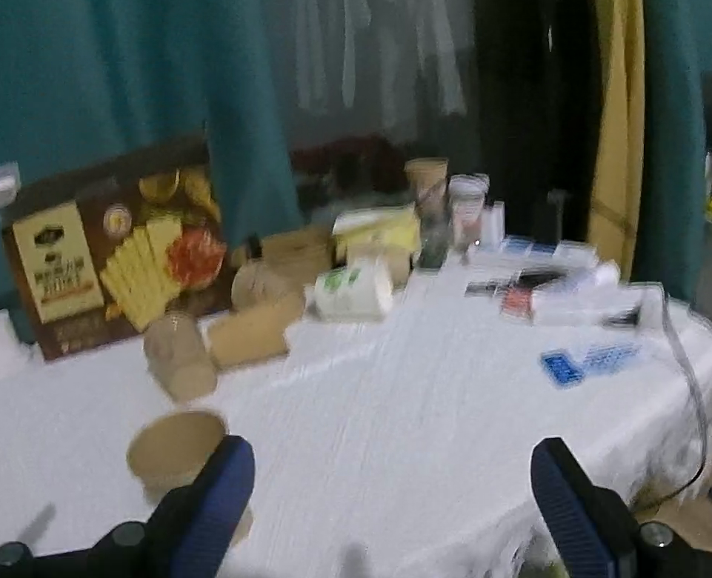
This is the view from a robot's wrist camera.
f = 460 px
Operator: Which one is closer to the lens, pixel 378,253 or pixel 339,359, in this image?
Robot: pixel 339,359
Operator: Which is closest to the camera between pixel 585,255 and pixel 461,252?
Robot: pixel 585,255
Operator: So how far away from us is pixel 146,3 in this picture (inches)? Just the number.
Robot: 22.2
Operator: Please report the distance between the lens and pixel 161,54. Report lengths in inches. Just the number.
Robot: 23.8
Operator: i need the depth for pixel 597,273
Report lengths in inches. Just the number.
Robot: 20.7
